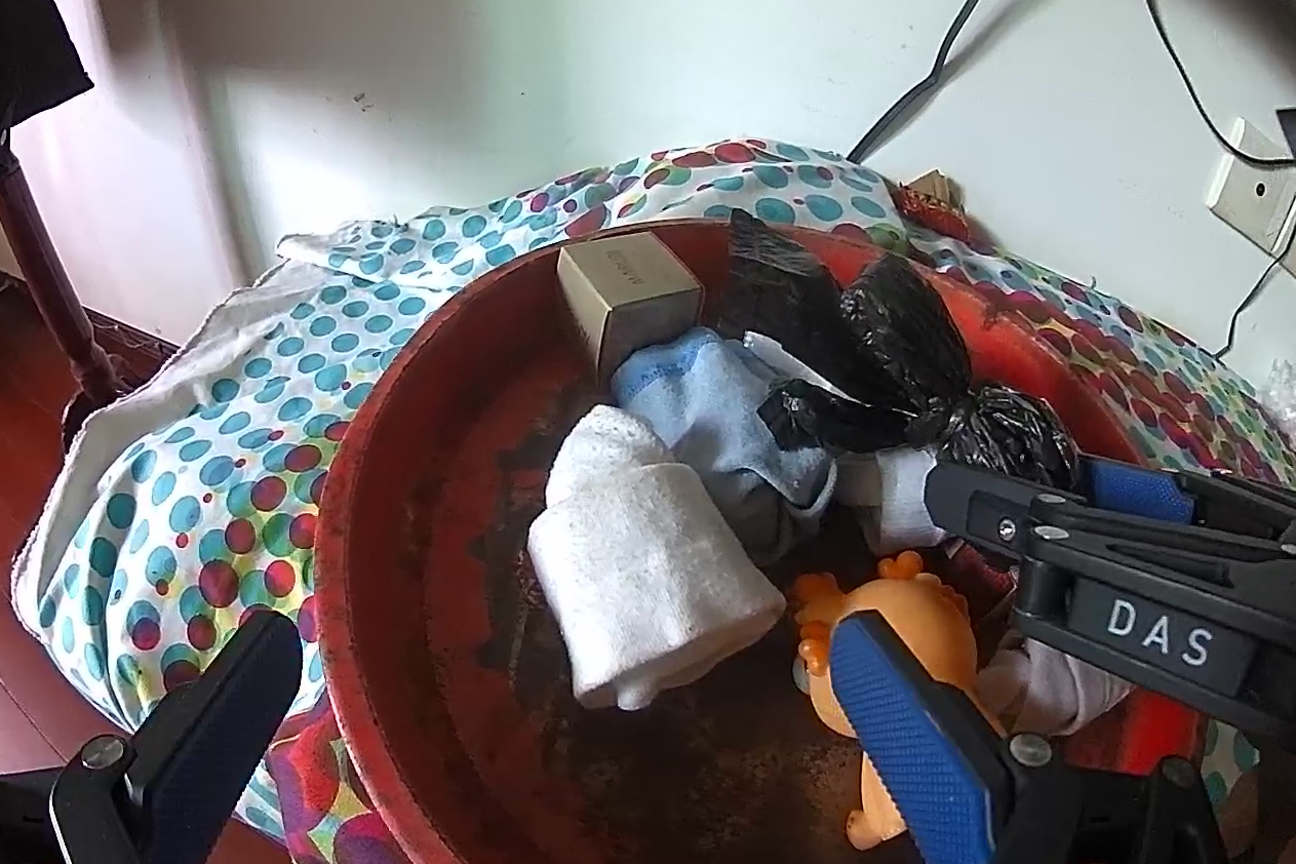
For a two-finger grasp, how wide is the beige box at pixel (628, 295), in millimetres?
48
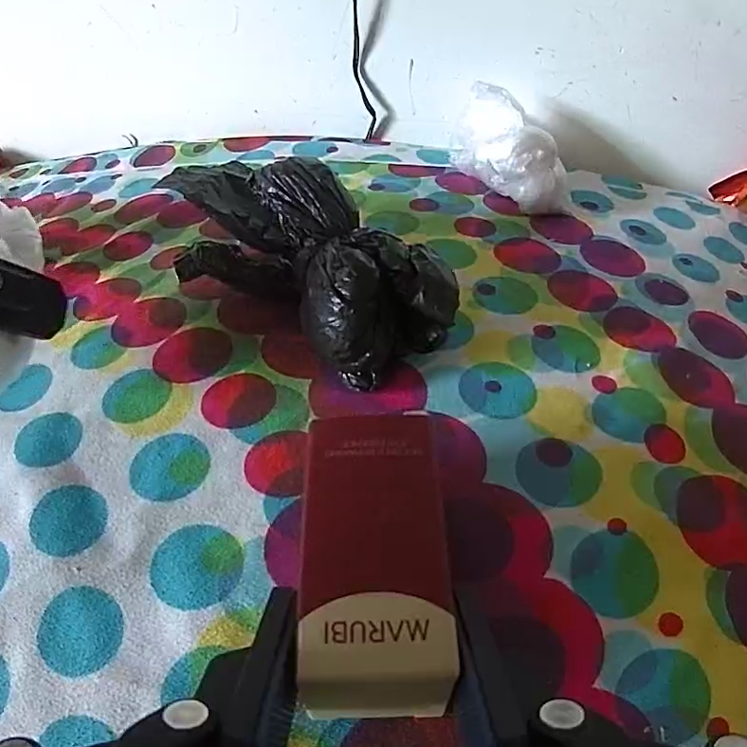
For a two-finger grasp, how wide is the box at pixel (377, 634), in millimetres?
27
